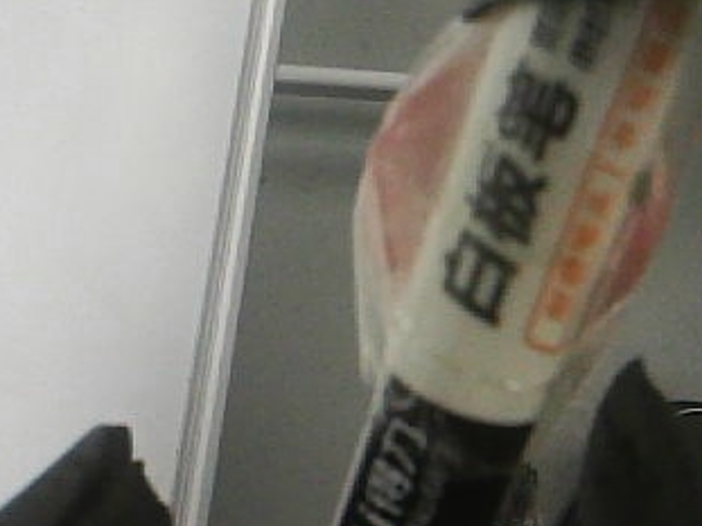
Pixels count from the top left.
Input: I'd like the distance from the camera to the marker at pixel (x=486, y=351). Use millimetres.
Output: 97 millimetres.
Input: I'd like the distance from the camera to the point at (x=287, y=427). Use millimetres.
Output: 1081 millimetres.
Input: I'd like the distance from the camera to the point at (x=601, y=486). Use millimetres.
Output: 117 millimetres.
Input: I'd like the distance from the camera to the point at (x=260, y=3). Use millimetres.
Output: 442 millimetres.
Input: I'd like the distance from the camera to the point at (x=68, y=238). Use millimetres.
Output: 357 millimetres.
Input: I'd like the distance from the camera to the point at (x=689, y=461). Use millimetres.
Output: 103 millimetres.
